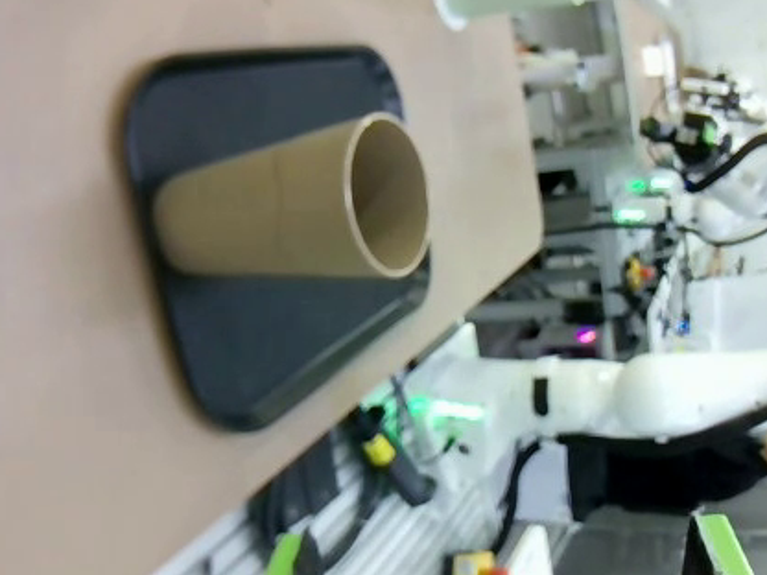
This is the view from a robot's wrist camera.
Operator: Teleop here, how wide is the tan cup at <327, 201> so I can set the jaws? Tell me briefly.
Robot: It's about 0.072 m across.
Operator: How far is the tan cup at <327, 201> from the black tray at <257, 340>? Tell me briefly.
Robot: Somewhere around 0.193 m.
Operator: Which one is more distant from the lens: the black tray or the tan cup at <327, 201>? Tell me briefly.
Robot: That would be the black tray.
